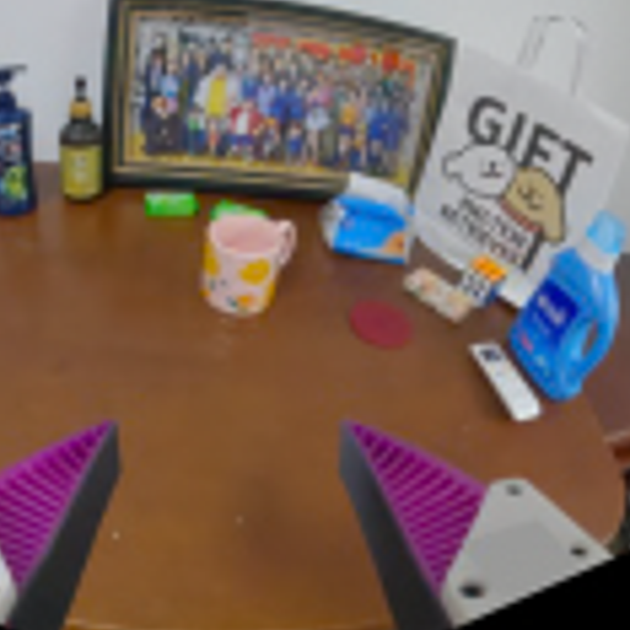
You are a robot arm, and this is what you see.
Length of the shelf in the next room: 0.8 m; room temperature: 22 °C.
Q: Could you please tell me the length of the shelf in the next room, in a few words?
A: 0.8 m
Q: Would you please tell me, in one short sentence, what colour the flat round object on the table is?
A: The flat round object is dark red.
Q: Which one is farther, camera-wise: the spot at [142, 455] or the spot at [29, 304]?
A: the spot at [29, 304]
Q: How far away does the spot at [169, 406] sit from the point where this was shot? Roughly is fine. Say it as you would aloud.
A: forty-seven centimetres
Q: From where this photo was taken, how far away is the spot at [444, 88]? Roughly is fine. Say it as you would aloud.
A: seventy-nine centimetres
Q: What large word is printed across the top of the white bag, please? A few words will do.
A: The word "GIFT"
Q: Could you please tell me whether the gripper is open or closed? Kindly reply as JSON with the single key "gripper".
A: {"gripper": "open"}
